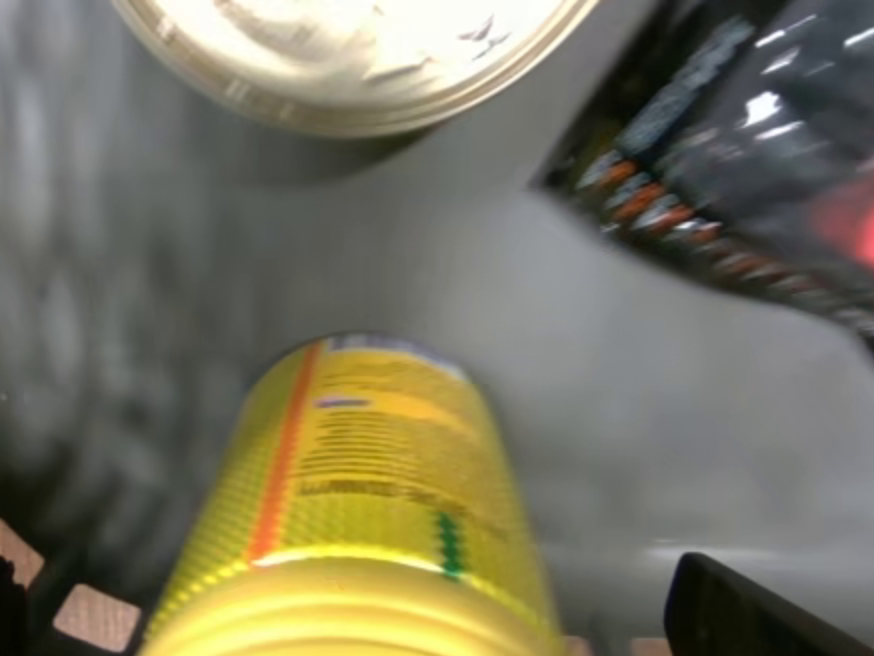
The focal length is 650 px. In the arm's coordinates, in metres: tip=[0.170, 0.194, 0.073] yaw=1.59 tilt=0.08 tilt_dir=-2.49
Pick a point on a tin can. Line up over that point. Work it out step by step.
Tin can: at (359, 603)
Spot straight below the gripper: (352, 419)
Gap right in the image ≈ 0.003 m
Gap up in the image ≈ 0.021 m (as if seen from straight overhead; perspective puts the point's pixel below the landing spot)
Image right, in the arm's axes = (cos(yaw), sin(yaw)) = (cos(1.59), sin(1.59)) = (-0.019, 1.000)
Image up, in the arm's axes = (-sin(yaw), cos(yaw)) = (-1.000, -0.019)
Move = gap right × image right + gap up × image up = 0.003 × (-0.019, 1.000) + 0.021 × (-1.000, -0.019) = (-0.021, 0.003) m
Target = tip + move = (0.170, 0.194) + (-0.021, 0.003) = (0.149, 0.197) m
Distance to move = √((-0.021)² + 0.003²) = 0.021 m
Lined up already (within 0.02 m)? 0.021 ≥ 0.02, so no
